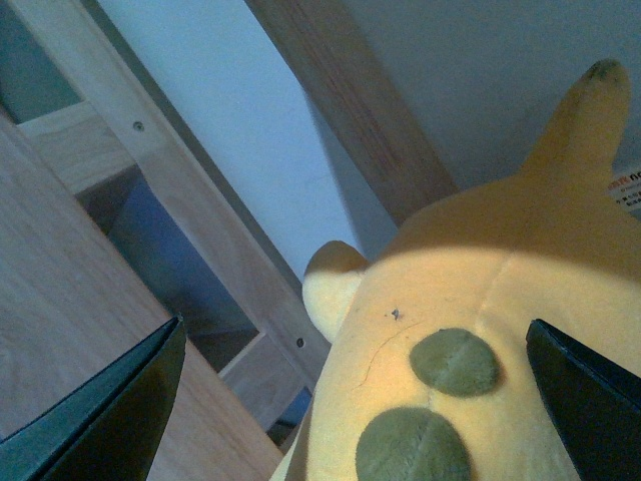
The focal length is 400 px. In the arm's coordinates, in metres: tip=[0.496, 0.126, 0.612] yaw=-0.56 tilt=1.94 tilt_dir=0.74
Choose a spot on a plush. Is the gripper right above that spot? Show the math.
Plush: at (426, 395)
Going straight down, the gripper lands at: (369, 360)
Offset right in the picture ≈ 0.008 m
Offset up in the picture ≈ -0.013 m
Picture right, in the arm's axes = (cos(yaw), sin(yaw)) = (cos(-0.56), sin(-0.56)) = (0.847, -0.531)
Picture up, in the arm's axes = (-sin(yaw), cos(yaw)) = (0.531, 0.847)
Move = offset right × picture right + offset up × picture up = 0.008 × (0.847, -0.531) + (-0.013) × (0.531, 0.847) = (0.000, -0.015) m
Goal = tip + move = (0.496, 0.126) + (0.000, -0.015) = (0.496, 0.111) m
Distance to move = √(0.000² + (-0.015)²) = 0.015 m
Lined up (within 0.02 m)? 0.015 < 0.02, so yes
